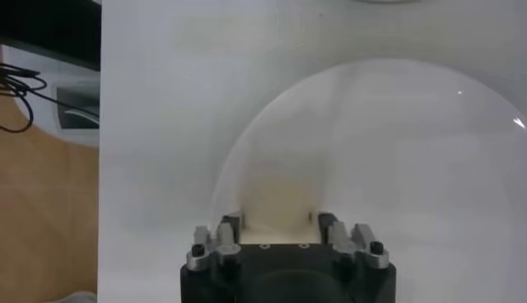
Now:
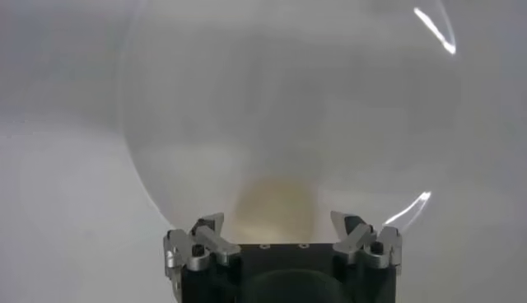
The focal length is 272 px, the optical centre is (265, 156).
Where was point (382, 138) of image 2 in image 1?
[475, 271]
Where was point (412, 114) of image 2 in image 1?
[509, 242]
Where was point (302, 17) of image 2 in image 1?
[374, 156]
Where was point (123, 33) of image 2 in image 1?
[207, 185]
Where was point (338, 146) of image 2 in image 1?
[425, 280]
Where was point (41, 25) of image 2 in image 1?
[141, 185]
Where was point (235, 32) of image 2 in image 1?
[309, 177]
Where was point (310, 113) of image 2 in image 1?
[391, 247]
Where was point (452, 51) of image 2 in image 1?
out of view
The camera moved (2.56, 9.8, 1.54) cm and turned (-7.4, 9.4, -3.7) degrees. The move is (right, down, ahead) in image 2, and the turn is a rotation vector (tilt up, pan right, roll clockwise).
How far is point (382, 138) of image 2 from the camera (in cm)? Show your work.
Match in image 1: (475, 271)
Lens distortion: small
Without the rotation = (475, 271) rotated by (7.4, -9.4, 3.7) degrees = (399, 233)
Disparity in y = 233 - 138 = 95 px
Pixels from centre = 233 - 156 = 77 px
Depth = (focal length * move down - pixels from centre * move ahead) / disparity = (272 * 9.8 - 77 * 1.54) / 95 = (2665.6 - 118.58) / 95 = 2547.02 / 95 = 26.8 cm
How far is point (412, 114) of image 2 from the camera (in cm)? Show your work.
Match in image 1: (509, 242)
Lens distortion: small
Without the rotation = (509, 242) rotated by (7.4, -9.4, 3.7) degrees = (428, 209)
Disparity in y = 209 - 114 = 95 px
Pixels from centre = 209 - 156 = 53 px
Depth = (focal length * move down - pixels from centre * move ahead) / disparity = (272 * 9.8 - 53 * 1.54) / 95 = (2665.6 - 81.62) / 95 = 2583.98 / 95 = 27.2 cm
